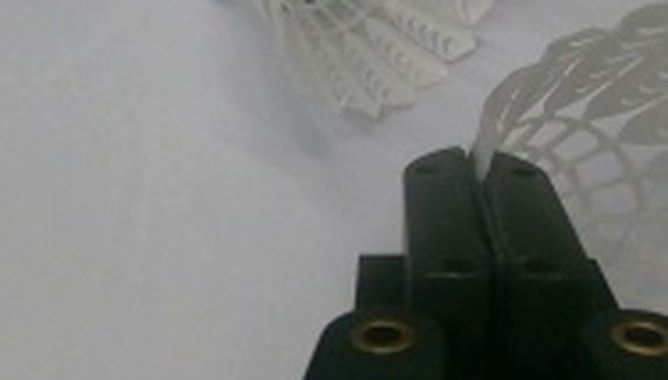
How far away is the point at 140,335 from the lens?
19.8 centimetres

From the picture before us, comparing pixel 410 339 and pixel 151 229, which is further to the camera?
pixel 151 229

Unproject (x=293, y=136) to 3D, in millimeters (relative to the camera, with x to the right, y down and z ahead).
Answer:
(-11, -15, 219)

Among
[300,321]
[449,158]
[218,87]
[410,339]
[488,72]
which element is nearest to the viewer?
[410,339]

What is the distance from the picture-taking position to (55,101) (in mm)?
253

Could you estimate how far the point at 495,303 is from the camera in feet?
0.272

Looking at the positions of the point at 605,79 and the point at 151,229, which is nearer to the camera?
the point at 605,79

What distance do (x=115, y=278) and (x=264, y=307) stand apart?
1.74 inches

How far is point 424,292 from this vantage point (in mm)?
81

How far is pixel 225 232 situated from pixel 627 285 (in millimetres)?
107

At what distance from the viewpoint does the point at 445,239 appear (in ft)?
0.290

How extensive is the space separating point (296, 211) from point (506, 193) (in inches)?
4.36

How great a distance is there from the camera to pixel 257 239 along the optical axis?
0.669 ft

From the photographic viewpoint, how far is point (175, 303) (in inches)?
7.88

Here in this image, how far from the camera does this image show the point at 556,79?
0.136m

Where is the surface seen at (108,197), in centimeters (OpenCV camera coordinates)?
(-6.3, 0.2, 22.6)

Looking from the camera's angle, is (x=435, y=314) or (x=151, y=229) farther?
(x=151, y=229)

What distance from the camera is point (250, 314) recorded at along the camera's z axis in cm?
19.2

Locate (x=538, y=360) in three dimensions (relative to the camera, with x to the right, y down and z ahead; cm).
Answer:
(2.1, 1.8, 7.9)

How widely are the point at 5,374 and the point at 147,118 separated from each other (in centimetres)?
8.1

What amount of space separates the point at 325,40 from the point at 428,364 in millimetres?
169

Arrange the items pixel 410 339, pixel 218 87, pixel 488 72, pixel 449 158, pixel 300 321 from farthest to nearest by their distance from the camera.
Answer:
pixel 218 87 > pixel 488 72 > pixel 300 321 > pixel 449 158 > pixel 410 339

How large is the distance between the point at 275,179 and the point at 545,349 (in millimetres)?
141
